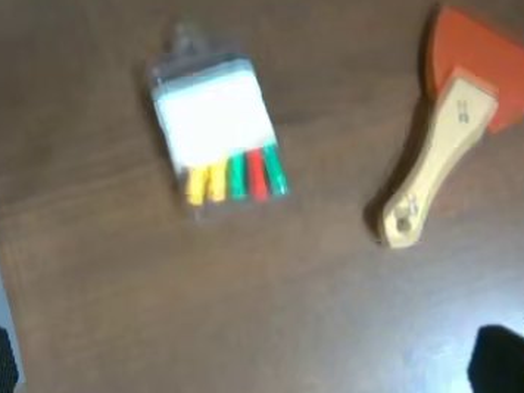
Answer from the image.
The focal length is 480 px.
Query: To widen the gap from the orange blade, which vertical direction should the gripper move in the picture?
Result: down
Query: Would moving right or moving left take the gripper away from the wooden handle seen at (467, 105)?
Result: left
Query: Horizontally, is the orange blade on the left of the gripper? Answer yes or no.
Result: no
